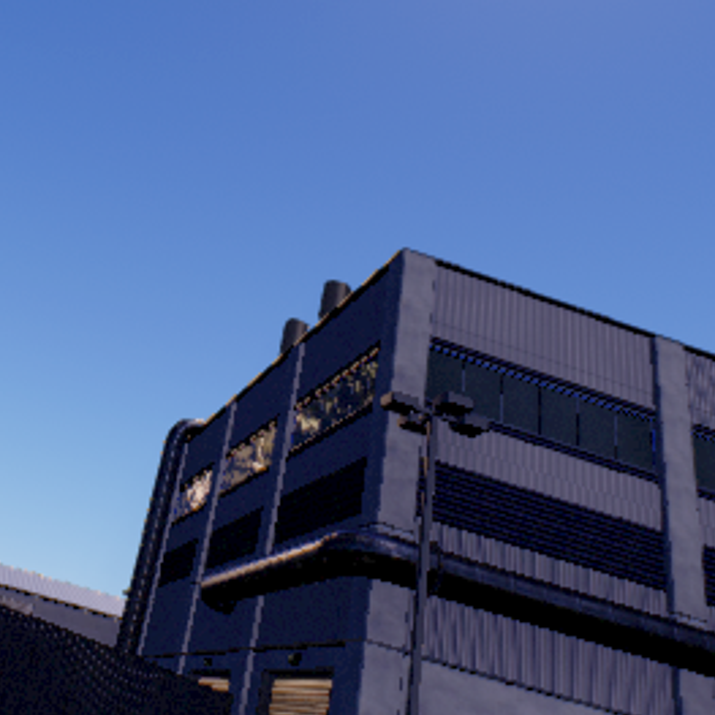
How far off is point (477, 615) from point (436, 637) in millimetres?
1214

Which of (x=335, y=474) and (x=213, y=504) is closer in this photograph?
(x=335, y=474)

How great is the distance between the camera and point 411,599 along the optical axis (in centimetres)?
2211

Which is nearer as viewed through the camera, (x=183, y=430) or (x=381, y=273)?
(x=381, y=273)

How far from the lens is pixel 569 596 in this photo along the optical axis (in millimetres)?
22236

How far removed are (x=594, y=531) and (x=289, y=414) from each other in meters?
10.3

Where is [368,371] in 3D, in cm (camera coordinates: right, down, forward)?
(12, 21, 2596)

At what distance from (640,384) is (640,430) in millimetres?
1318

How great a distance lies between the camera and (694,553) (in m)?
25.7

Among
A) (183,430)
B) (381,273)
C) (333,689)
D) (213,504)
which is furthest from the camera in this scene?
(183,430)

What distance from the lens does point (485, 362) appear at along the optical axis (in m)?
25.1

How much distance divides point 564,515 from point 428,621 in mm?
4858

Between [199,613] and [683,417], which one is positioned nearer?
[683,417]

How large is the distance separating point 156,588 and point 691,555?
2544cm

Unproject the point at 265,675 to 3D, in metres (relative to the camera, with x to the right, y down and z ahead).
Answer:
(-2.92, 8.72, 26.84)

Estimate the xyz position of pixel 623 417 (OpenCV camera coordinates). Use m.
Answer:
(7.06, 1.33, 26.70)

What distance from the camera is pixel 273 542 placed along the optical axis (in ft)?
95.5

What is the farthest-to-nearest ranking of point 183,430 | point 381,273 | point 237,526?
point 183,430
point 237,526
point 381,273

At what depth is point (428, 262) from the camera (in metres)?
25.1

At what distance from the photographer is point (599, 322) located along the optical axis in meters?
27.3

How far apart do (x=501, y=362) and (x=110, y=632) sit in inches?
1863

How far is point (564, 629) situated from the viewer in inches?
874

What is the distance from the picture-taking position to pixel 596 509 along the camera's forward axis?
82.5 ft
